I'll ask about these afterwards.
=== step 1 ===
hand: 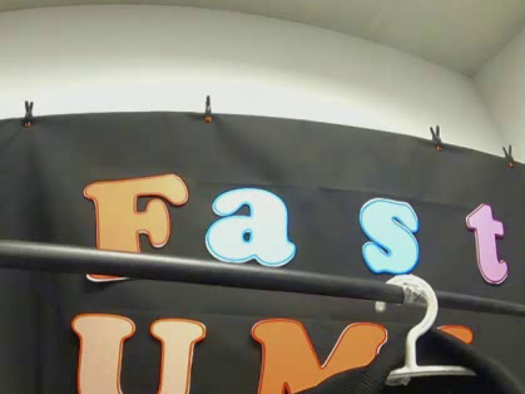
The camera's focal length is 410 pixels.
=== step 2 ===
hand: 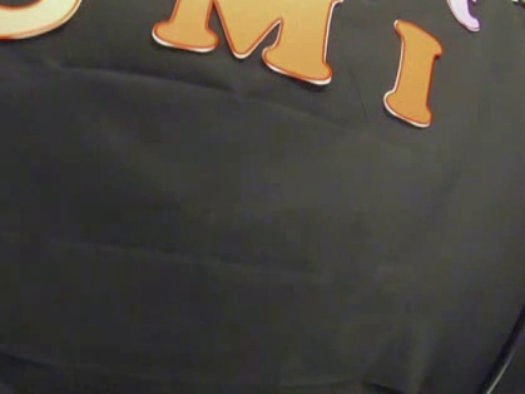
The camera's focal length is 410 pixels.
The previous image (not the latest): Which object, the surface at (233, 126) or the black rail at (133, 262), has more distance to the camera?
The surface at (233, 126).
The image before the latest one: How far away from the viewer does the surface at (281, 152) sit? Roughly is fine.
~122 cm.
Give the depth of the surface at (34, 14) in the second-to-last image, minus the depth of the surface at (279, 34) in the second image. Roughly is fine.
124 cm.
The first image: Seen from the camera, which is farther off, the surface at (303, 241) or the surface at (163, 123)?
The surface at (163, 123).
